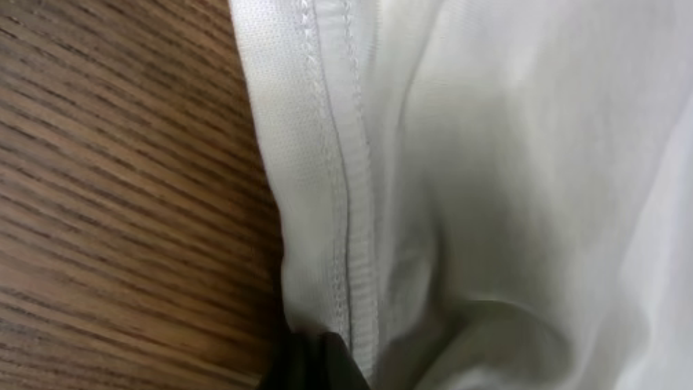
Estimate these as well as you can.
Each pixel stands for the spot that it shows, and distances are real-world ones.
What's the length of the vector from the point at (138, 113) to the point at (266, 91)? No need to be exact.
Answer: 2 centimetres
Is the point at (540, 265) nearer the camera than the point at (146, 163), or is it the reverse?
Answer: the point at (146, 163)
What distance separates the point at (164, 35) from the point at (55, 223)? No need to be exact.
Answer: 4 centimetres
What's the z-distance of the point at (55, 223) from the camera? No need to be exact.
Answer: 8 centimetres
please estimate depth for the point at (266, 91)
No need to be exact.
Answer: 8 centimetres
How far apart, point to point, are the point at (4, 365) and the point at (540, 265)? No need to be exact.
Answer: 12 centimetres
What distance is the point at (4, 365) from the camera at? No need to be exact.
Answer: 8 centimetres
